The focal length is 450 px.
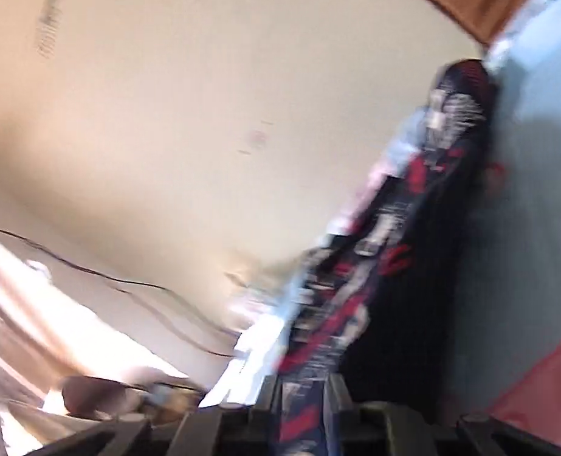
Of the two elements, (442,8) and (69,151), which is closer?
(442,8)

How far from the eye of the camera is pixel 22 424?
2.723ft

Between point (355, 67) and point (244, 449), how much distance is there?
0.682 meters

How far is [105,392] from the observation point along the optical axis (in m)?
1.039

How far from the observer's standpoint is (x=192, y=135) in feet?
2.810

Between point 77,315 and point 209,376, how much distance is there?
14.61 inches

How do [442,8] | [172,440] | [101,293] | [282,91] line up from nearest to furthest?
[172,440] → [442,8] → [282,91] → [101,293]

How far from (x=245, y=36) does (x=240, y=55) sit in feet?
0.117

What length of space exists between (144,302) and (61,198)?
0.360 m

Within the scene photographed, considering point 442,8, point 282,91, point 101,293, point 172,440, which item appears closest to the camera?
point 172,440

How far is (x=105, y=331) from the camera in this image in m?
1.028

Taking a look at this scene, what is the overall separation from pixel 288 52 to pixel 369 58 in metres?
0.133

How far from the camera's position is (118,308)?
1035mm

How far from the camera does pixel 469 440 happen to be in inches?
2.89

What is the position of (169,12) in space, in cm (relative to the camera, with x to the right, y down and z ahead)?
(-19.9, -39.1, 73.4)

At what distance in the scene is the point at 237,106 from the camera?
794mm

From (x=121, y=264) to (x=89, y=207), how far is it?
17.5 cm

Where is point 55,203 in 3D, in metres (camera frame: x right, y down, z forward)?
(-0.603, -0.078, 1.111)

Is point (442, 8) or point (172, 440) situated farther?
point (442, 8)

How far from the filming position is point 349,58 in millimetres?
678

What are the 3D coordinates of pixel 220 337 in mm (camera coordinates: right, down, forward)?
(-150, 270, 1101)

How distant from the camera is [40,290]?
104.7 cm

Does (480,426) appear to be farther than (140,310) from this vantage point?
No
